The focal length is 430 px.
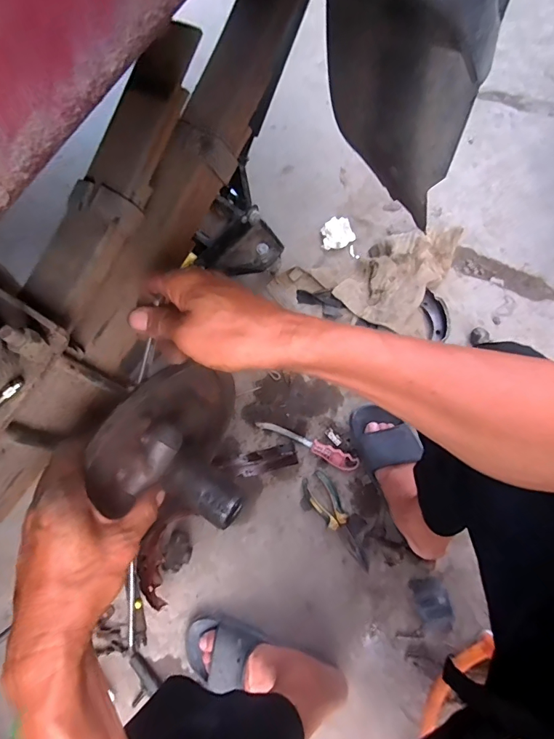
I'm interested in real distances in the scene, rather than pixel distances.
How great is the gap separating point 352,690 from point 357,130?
0.85 meters

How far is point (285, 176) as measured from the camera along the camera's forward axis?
1.03 meters

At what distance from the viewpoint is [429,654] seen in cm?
73.9

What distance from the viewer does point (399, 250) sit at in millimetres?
901

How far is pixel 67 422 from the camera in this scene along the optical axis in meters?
0.41

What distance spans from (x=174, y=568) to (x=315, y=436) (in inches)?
14.16

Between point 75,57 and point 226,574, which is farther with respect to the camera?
point 226,574

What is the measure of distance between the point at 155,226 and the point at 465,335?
710mm

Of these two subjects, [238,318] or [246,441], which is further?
[246,441]

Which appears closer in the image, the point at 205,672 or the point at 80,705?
the point at 80,705

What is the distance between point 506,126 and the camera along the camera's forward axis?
1.04 meters

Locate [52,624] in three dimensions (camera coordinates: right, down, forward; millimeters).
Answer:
(-146, 166, 277)

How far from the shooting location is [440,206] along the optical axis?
1006 mm

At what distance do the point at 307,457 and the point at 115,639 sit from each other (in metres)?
0.48

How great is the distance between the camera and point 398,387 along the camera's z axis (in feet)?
0.97

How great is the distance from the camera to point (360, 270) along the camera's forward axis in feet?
3.05

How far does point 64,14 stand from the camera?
2.66 inches

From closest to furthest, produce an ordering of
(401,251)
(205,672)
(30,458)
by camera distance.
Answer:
(30,458)
(205,672)
(401,251)

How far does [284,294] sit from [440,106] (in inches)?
22.57

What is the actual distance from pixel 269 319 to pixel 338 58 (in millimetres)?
299

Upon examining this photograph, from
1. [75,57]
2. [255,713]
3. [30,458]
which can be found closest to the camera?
[75,57]

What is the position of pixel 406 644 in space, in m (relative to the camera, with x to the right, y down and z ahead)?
(0.226, 0.478, 0.743)

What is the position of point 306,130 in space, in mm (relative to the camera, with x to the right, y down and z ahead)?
(72, -586, 1046)
